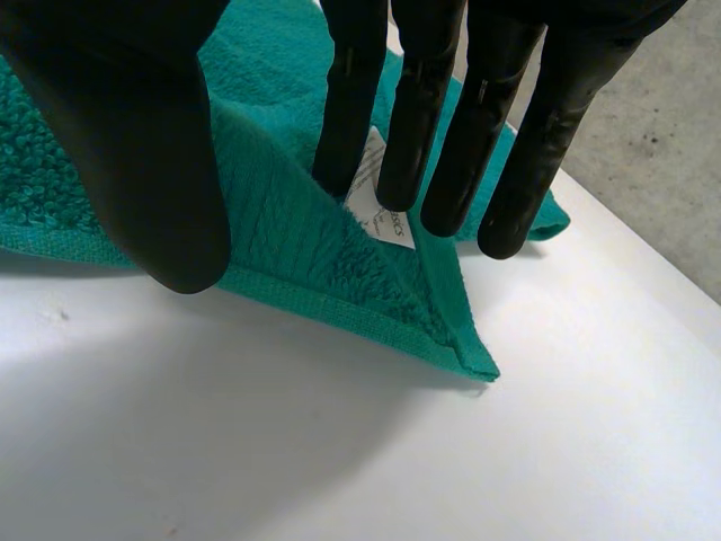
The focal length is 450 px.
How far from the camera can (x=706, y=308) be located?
0.389 meters

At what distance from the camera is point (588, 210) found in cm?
44.7

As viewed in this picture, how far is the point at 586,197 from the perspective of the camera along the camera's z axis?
0.472 m

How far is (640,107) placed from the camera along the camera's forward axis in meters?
0.455

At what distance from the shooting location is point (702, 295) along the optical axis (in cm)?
41.3

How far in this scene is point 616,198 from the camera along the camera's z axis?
0.483m

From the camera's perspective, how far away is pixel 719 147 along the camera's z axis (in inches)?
16.62

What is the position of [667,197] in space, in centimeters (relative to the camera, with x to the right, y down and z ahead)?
(32.2, -7.1, 45.5)

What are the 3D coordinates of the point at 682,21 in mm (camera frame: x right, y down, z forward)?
(312, -235, 422)

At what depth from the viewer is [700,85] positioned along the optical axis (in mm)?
422

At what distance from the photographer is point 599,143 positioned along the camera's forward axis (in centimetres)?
48.5

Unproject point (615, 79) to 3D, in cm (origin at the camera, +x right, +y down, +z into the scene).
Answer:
(27.4, -19.8, 46.4)

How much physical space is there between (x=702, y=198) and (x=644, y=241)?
64 mm
